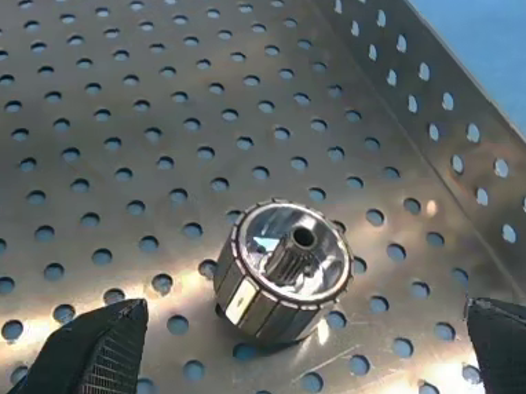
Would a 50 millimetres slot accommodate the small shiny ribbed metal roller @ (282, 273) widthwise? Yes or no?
yes

